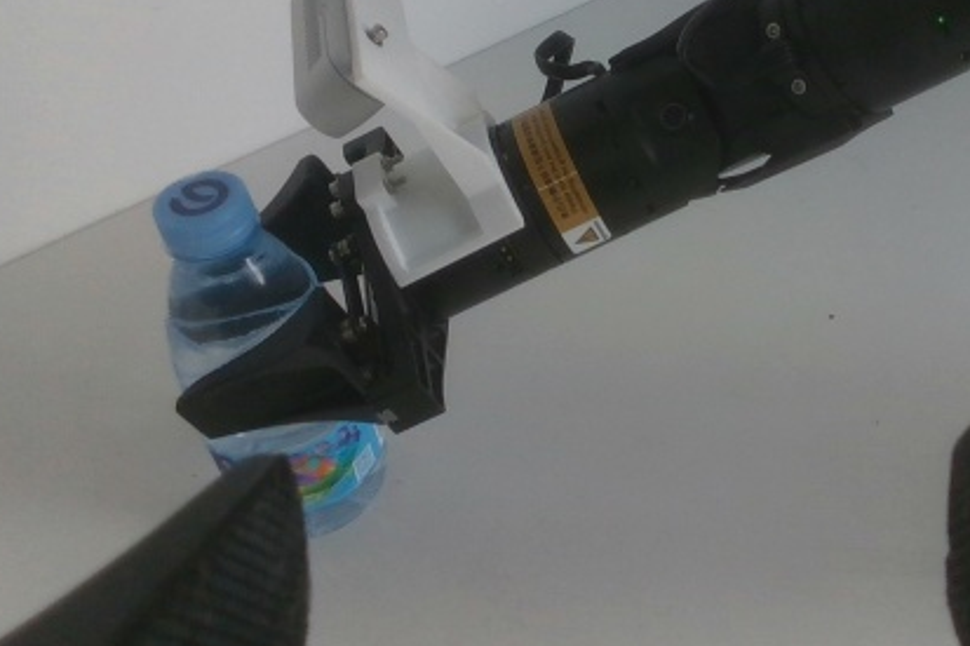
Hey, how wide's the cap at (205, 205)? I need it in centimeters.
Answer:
2.8 cm.
